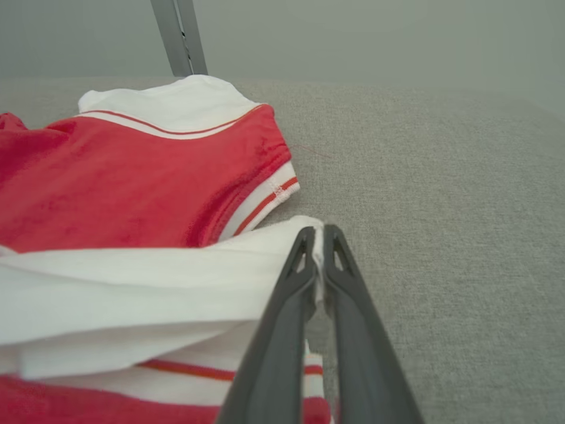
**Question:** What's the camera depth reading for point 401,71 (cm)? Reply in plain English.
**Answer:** Point 401,71 sits 58.9 centimetres from the camera.

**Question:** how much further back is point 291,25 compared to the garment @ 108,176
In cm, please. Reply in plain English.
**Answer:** Relative to the camera, point 291,25 is deeper than the garment @ 108,176 by 37.0 centimetres.

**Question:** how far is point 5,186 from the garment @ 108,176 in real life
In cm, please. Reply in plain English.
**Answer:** The actual distance between the garment @ 108,176 and point 5,186 is close to 5.8 centimetres.

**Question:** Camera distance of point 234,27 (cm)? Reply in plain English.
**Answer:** The range from the camera to point 234,27 is 56.6 centimetres.

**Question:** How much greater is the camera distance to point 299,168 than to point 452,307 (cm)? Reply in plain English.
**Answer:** The depth of point 299,168 minus the depth of point 452,307 comes out to 7.0 centimetres.

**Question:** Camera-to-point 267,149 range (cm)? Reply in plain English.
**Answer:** Seen from the camera, point 267,149 lies at a depth of 17.3 centimetres.

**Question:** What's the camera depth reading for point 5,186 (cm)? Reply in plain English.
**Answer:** Point 5,186 has a depth from the camera of 17.6 centimetres.

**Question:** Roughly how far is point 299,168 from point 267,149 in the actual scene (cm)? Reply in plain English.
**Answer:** The Euclidean distance from point 299,168 to point 267,149 measures 3.9 centimetres.

